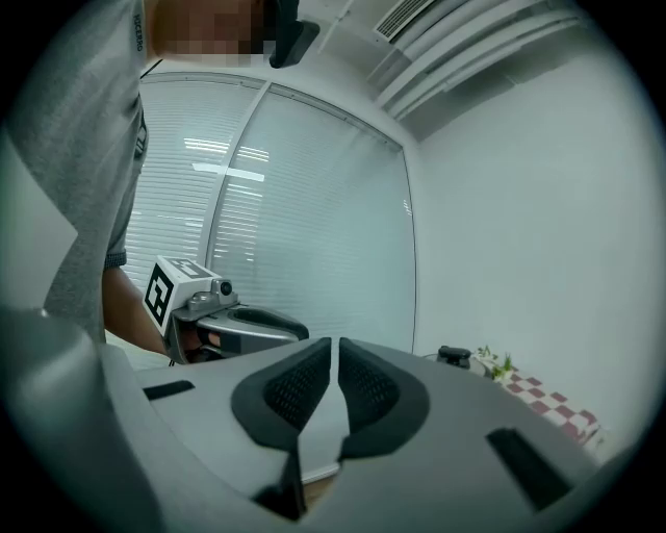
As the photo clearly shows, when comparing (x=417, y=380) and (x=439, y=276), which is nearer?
(x=417, y=380)

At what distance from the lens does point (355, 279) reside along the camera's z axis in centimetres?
72.1

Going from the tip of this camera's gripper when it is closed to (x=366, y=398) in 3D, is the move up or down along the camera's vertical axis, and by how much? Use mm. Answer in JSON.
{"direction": "down", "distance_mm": 19}

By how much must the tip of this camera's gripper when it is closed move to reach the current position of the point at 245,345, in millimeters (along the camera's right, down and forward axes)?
(-61, 10, -1)

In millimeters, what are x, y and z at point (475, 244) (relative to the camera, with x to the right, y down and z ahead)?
(922, -126, 821)

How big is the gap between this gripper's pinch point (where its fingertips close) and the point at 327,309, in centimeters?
55.4

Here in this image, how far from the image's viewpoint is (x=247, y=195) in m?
0.530

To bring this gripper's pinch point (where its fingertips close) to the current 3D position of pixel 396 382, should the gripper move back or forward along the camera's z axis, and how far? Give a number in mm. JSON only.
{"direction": "back", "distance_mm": 53}

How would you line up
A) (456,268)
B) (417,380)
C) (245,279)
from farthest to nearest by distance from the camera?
(456,268), (245,279), (417,380)

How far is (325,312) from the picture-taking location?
0.635 metres

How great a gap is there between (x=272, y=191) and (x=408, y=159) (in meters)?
1.110

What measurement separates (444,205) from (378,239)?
71.2cm

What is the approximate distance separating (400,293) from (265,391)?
3.007 ft

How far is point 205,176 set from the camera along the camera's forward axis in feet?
1.473

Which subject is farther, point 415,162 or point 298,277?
point 415,162

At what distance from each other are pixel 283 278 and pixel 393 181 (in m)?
0.921

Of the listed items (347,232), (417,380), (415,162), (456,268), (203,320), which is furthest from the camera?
(415,162)

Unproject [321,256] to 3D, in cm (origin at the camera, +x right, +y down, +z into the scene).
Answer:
(-5.0, -2.9, 65.1)

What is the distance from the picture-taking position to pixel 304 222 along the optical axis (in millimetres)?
632

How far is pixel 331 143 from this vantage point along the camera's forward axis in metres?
0.744

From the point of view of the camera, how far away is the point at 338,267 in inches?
27.02

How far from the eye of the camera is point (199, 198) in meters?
0.439

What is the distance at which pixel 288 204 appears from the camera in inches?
23.88

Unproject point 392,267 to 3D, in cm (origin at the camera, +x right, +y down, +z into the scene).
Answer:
(33.2, 1.9, 84.7)

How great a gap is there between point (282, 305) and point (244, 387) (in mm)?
548

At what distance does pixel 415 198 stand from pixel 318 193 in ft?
2.489

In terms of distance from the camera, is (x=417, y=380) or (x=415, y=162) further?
(x=415, y=162)
